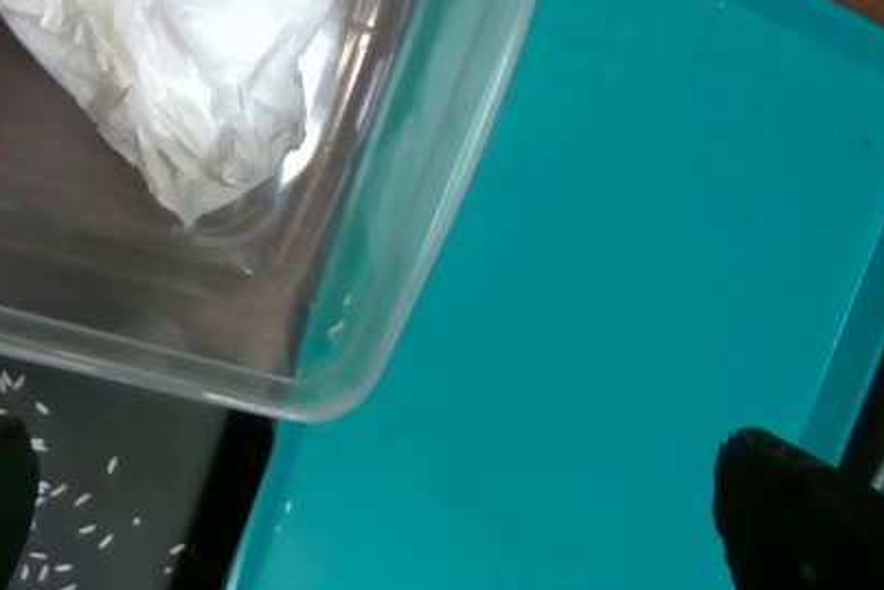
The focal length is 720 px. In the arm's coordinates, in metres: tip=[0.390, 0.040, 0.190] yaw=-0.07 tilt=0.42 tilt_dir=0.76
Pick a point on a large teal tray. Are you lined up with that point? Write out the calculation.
Large teal tray: at (656, 310)
Going straight down, the gripper lands at: (236, 217)
Offset right in the image ≈ 0.199 m
Offset up in the image ≈ -0.053 m
Image right, in the arm's axes = (cos(yaw), sin(yaw)) = (cos(-0.07), sin(-0.07)) = (0.998, -0.070)
Image up, in the arm's axes = (-sin(yaw), cos(yaw)) = (0.070, 0.998)
Move = offset right × image right + offset up × image up = 0.199 × (0.998, -0.070) + (-0.053) × (0.070, 0.998) = (0.195, -0.067) m
New position = tip + move = (0.390, 0.040) + (0.195, -0.067) = (0.585, -0.027) m
Distance to move = √(0.195² + (-0.067)²) = 0.206 m
Lined up (within 0.02 m)? 0.206 ≥ 0.02, so no
